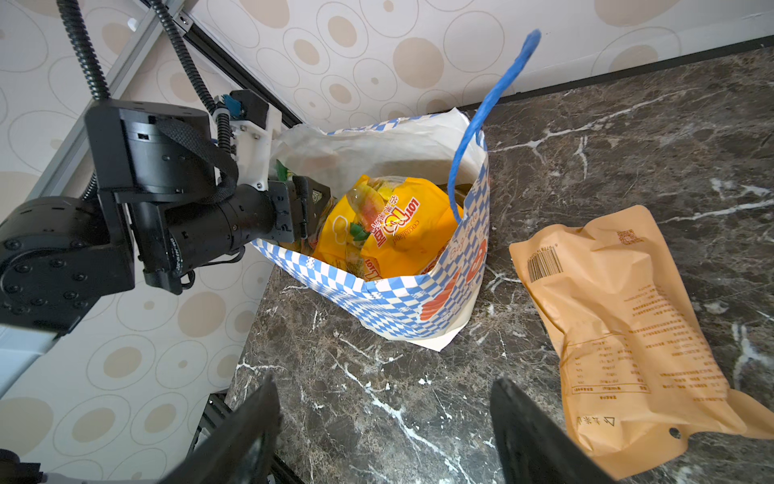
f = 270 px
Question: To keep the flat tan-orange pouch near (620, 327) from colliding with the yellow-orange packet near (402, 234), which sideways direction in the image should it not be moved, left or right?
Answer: Left

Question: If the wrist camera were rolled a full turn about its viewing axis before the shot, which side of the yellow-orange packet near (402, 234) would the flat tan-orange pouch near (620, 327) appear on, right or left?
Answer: Right

